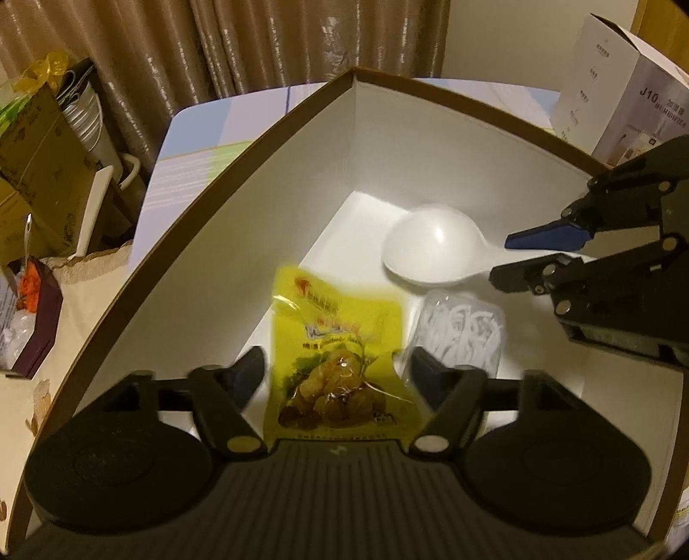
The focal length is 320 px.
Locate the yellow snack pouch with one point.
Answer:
(340, 345)

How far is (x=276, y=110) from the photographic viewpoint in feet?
1.115

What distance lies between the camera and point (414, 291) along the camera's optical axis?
21.7cm

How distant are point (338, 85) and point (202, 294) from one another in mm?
140

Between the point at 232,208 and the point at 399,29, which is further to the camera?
the point at 399,29

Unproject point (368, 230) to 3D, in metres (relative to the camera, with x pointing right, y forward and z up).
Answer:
(0.021, 0.250, 0.038)

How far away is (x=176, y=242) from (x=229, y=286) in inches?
1.96

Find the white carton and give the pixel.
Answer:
(620, 82)

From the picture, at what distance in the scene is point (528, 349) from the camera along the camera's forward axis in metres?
0.198

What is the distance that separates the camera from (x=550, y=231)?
0.484ft

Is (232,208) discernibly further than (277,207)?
No

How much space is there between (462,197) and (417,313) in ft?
0.298

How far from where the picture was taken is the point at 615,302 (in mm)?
82

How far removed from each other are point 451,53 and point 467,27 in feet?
0.618

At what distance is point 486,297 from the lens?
216 millimetres

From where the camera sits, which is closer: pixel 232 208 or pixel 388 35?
pixel 232 208

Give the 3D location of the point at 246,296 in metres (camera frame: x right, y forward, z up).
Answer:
(-0.056, 0.182, -0.010)

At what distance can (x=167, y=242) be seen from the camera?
11.1 cm

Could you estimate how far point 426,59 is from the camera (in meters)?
1.117
